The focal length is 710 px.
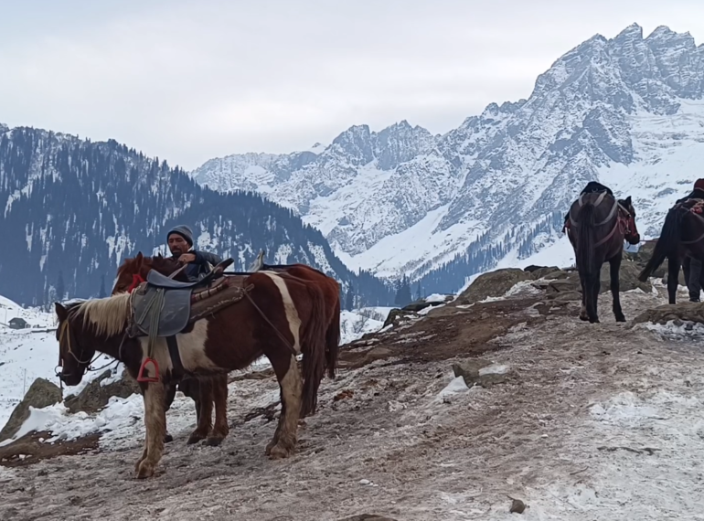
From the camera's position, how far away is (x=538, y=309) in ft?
49.3

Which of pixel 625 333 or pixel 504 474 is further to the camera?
pixel 625 333

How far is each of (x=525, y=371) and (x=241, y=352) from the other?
3653 mm

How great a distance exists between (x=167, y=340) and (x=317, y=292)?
1599mm

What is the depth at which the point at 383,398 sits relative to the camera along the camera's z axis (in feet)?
29.6

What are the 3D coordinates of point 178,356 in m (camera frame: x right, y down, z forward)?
(-1.74, 0.96, 7.18)

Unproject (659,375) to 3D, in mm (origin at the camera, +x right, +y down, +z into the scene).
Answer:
(3459, 1290, 8023)

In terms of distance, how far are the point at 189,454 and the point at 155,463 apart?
829 mm

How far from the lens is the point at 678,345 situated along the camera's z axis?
9711 millimetres

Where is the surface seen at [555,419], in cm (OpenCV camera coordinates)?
(195, 153, 683)

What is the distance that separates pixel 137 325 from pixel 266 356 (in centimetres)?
132

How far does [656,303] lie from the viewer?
1466 cm

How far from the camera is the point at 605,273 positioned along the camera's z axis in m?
17.4

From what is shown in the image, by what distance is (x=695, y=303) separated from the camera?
1100 centimetres

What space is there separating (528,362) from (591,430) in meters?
3.00

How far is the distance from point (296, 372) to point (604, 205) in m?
6.67

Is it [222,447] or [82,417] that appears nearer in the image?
[222,447]

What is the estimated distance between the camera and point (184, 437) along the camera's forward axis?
8.91 m

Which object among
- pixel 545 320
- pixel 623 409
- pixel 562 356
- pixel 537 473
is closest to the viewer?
pixel 537 473

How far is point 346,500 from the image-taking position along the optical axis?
5.32 metres

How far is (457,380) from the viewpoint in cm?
859

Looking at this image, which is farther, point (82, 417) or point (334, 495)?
point (82, 417)

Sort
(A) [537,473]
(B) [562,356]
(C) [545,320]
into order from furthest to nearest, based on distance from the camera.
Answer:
(C) [545,320], (B) [562,356], (A) [537,473]
